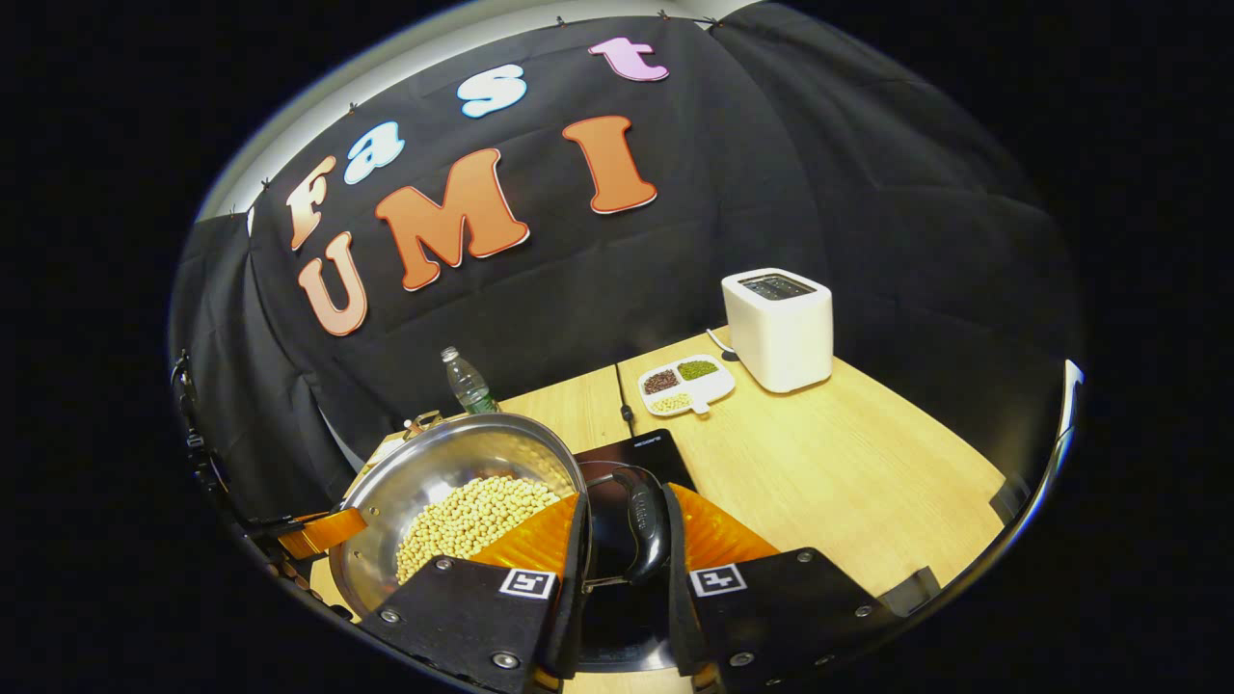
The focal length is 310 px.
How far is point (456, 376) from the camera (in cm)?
51.8
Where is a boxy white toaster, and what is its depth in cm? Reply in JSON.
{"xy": [778, 328], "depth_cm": 37.6}
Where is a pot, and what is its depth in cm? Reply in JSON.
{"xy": [453, 472], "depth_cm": 25.5}
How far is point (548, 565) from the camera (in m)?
0.076
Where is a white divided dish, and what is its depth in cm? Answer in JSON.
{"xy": [689, 384], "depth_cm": 54.5}
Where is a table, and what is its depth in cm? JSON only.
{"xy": [848, 463], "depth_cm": 26.4}
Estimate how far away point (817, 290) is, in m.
0.367
